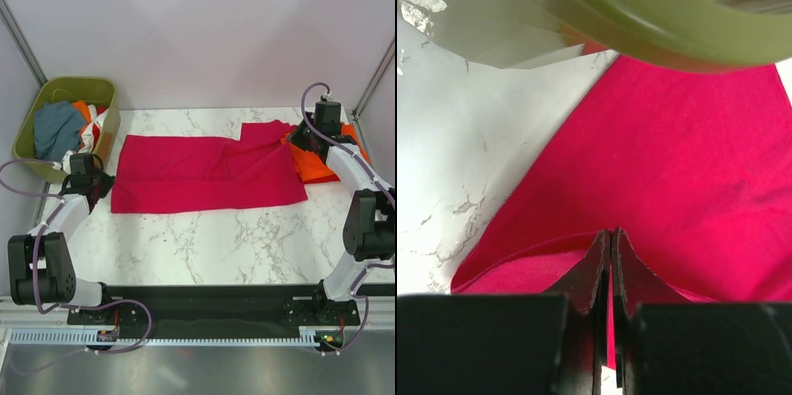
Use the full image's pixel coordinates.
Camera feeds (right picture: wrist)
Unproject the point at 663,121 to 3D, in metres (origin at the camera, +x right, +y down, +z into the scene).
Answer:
(0.057, -0.062, 0.260)

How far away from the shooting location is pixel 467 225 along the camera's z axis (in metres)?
0.202

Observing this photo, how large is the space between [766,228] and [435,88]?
352mm

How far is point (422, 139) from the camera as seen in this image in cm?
18.3

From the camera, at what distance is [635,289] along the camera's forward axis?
0.265 feet

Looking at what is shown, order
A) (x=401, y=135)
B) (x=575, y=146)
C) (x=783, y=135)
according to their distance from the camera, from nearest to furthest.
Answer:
(x=401, y=135) < (x=575, y=146) < (x=783, y=135)

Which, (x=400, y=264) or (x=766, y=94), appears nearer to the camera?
(x=400, y=264)

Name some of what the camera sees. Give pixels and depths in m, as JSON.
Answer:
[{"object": "pink cloth", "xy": [692, 165], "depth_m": 0.286}]

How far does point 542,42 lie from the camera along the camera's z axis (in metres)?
0.190

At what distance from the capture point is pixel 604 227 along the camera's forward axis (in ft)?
0.822

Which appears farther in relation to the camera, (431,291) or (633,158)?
(633,158)

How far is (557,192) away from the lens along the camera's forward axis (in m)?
0.226

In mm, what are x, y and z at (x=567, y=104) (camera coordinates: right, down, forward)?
(-18, -62, 220)

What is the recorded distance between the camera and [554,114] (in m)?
0.217

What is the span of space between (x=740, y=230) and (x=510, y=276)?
247 millimetres

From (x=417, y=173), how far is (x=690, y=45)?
17.6 centimetres

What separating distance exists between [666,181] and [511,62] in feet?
0.498

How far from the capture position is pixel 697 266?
1.026 ft
